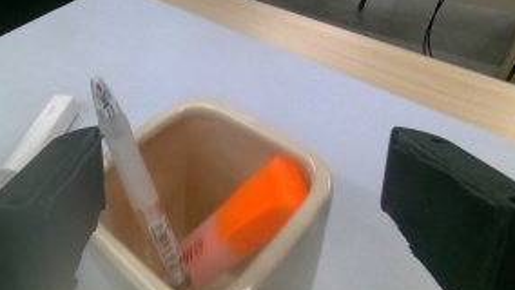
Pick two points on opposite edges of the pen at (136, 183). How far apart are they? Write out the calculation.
Actual size ≈ 1.2 cm
Opposite edges: (124, 189), (151, 178)
Size in pixels = √((151 − 124)² + (189 − 178)²) = 29 px
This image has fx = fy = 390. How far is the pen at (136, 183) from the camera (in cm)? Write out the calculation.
Depth = focal length × actual size / size in pixels = 390 × 1.2 / 29 = 16.1 cm
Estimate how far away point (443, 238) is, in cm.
8.0
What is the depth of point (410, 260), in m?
0.227
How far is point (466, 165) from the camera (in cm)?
7.8
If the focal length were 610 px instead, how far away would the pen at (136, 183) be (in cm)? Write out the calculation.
Depth = focal length × actual size / size in pixels = 610 × 1.2 / 29 = 25.2 cm
